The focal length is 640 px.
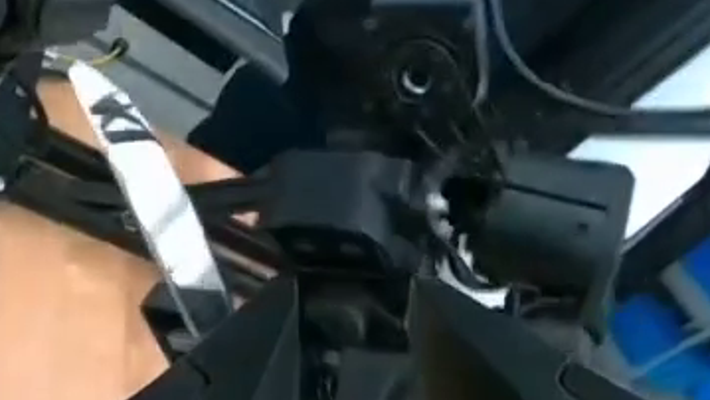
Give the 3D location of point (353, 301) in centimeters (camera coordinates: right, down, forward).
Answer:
(-0.2, 3.9, 25.0)

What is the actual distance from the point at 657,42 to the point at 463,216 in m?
0.244

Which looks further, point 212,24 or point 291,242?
point 212,24

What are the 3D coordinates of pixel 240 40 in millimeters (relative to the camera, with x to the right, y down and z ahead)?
(-141, -194, 766)

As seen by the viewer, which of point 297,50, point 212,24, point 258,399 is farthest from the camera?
point 297,50

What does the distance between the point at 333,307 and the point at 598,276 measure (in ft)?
0.383

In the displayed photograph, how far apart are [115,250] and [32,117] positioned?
0.389 feet

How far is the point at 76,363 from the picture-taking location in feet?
1.223

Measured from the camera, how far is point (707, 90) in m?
0.491

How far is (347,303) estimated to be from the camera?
0.819ft

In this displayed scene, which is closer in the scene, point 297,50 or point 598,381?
point 598,381

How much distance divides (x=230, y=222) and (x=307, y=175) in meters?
0.354

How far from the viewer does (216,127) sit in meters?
1.228

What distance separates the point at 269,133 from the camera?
1.151m

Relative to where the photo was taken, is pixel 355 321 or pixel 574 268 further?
pixel 574 268

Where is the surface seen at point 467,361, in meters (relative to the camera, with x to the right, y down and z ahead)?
(0.013, 0.019, 0.079)

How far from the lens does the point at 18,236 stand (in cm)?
40.1

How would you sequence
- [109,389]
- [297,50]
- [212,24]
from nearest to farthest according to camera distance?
1. [109,389]
2. [212,24]
3. [297,50]

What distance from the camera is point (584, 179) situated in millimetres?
297

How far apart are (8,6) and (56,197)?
0.508 ft

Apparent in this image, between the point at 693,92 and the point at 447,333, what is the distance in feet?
1.560

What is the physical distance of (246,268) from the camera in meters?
0.555

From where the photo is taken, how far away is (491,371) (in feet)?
0.240
